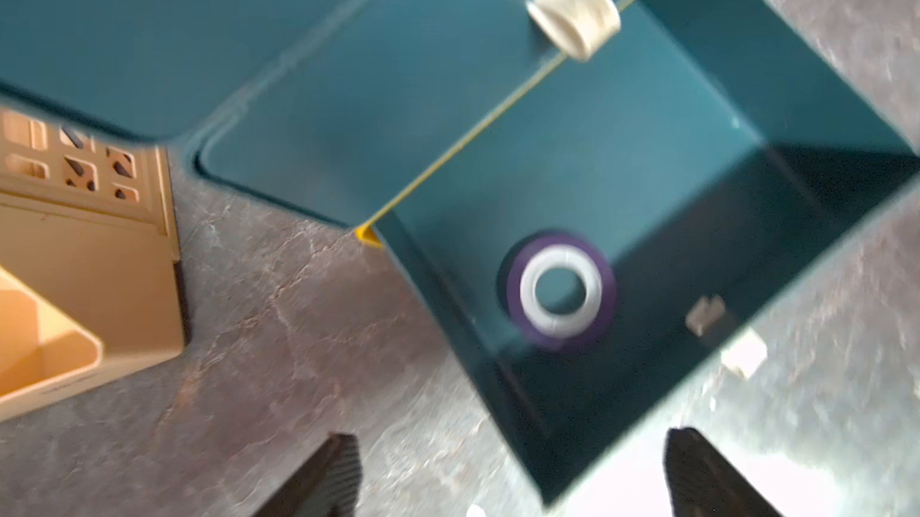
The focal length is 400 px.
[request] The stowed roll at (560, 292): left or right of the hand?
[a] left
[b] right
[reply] b
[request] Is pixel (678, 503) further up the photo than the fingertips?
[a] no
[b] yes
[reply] a
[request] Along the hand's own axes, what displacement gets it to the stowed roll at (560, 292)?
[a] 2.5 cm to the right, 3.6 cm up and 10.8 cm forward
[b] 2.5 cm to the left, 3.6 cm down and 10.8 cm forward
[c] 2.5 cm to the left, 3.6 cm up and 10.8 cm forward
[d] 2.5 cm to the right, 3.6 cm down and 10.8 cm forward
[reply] d
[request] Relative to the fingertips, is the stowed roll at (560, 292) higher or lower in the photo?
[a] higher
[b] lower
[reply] a
